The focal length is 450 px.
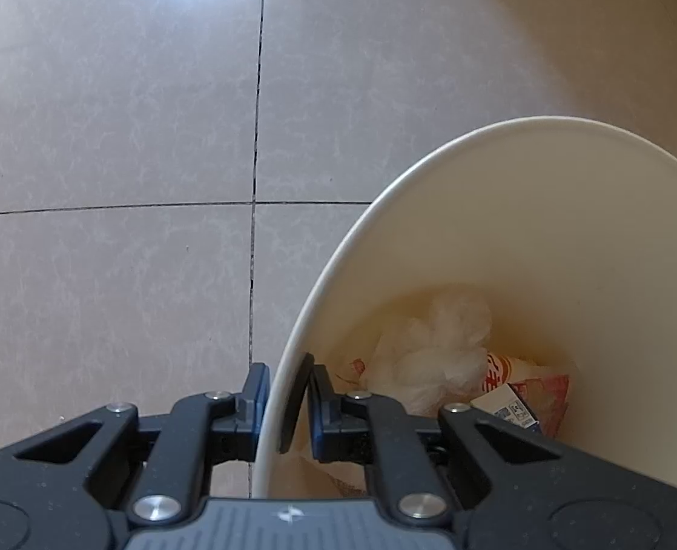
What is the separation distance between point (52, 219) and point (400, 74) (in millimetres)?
416

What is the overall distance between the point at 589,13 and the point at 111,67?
74.2 centimetres

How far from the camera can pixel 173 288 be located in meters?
0.385

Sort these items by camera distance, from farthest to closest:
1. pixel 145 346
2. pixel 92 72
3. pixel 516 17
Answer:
1. pixel 516 17
2. pixel 92 72
3. pixel 145 346

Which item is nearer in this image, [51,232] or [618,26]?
[51,232]

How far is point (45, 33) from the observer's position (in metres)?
0.453

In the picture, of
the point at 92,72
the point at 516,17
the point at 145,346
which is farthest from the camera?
the point at 516,17

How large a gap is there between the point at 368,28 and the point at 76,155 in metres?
0.379

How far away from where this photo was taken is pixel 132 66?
17.67 inches

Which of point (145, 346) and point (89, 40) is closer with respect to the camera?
point (145, 346)

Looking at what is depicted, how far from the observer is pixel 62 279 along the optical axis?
0.371 m

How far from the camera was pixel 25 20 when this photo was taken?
458 millimetres

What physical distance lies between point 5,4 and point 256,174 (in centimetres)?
55.4

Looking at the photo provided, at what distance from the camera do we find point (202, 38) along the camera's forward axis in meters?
0.469

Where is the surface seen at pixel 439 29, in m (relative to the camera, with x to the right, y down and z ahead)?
(0.139, -0.318, 0.514)

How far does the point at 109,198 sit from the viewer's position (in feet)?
1.312

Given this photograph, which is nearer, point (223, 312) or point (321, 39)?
point (223, 312)

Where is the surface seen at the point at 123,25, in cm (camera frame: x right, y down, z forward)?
(-27.1, -32.4, 46.5)

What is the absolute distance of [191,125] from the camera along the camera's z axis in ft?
1.423

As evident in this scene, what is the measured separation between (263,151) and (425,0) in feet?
1.103

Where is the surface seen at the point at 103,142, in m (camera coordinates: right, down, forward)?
(-0.249, -0.143, 0.417)

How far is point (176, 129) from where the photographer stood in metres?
0.430

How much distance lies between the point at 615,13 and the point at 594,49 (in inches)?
6.55
